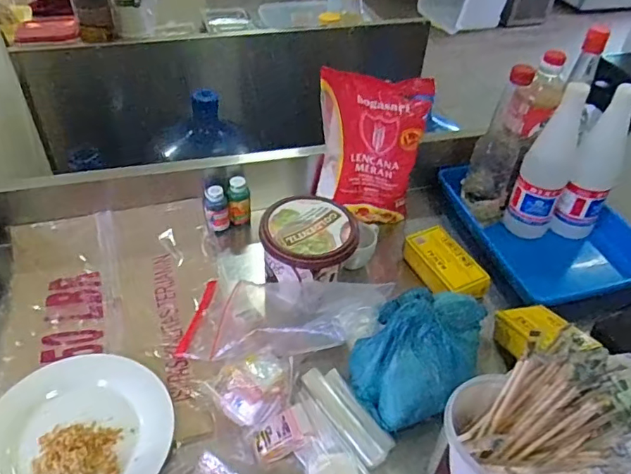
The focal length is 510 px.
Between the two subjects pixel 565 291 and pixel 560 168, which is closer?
pixel 560 168

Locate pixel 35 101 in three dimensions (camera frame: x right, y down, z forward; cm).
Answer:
(-63.1, -30.4, 115.9)

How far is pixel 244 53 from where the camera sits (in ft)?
4.444

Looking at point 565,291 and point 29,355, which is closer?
point 29,355

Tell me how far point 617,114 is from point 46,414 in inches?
31.44

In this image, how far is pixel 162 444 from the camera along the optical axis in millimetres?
557

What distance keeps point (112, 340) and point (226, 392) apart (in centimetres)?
19.7

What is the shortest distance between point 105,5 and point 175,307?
0.748 metres

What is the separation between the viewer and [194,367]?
2.069 ft

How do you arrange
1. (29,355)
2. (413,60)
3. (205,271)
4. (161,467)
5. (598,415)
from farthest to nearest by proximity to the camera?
(413,60), (205,271), (29,355), (161,467), (598,415)

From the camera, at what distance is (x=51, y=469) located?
52.5cm

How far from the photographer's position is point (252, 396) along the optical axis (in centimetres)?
55.1

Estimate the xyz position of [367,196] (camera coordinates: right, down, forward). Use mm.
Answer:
(82, -63, 803)

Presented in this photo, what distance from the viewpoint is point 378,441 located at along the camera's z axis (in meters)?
0.567

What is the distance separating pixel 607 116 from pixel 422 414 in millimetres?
475

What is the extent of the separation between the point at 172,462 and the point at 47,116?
972 mm

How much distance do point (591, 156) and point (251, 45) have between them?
0.910 m

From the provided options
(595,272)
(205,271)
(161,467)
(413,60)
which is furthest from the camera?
(413,60)

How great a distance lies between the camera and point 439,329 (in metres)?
0.563

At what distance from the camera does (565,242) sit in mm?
859

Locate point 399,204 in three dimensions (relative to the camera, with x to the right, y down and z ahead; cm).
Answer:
(13.4, -5.2, 81.7)

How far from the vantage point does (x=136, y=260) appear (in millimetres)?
748

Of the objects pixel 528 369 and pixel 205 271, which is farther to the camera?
pixel 205 271
